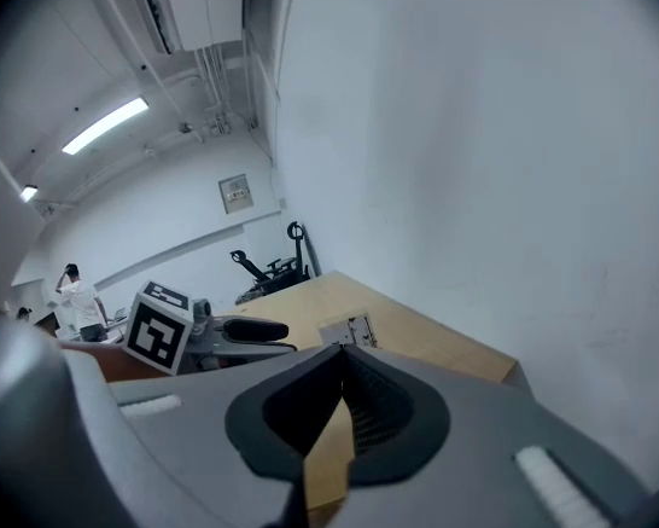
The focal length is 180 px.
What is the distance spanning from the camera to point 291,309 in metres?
0.731

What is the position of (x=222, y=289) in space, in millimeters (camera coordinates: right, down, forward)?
(-1808, 434, 2890)

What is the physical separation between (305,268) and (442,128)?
68.54 inches

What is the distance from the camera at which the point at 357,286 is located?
2.426ft

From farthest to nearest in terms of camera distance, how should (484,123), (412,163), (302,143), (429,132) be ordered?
1. (302,143)
2. (412,163)
3. (429,132)
4. (484,123)

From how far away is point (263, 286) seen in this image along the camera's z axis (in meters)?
1.580

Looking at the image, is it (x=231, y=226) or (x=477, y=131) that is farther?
(x=231, y=226)

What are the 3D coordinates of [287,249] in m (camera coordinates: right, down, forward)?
(-0.682, -0.234, 2.960)

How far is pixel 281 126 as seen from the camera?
1.293 meters

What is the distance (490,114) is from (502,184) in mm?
94

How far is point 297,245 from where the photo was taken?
5.731 feet

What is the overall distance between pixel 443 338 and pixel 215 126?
3.515m

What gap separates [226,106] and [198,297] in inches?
117.03

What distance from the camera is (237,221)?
8.972ft

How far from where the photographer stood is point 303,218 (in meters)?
1.630

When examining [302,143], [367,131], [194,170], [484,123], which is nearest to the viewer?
[484,123]

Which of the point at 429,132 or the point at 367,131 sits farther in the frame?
the point at 367,131

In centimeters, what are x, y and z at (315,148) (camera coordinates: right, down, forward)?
(-7.2, -53.6, 76.2)

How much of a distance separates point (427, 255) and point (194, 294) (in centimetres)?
352.8

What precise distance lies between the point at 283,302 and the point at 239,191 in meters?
2.552

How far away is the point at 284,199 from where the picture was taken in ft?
8.717

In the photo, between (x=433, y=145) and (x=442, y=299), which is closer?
(x=433, y=145)

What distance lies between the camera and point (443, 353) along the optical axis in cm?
28.1
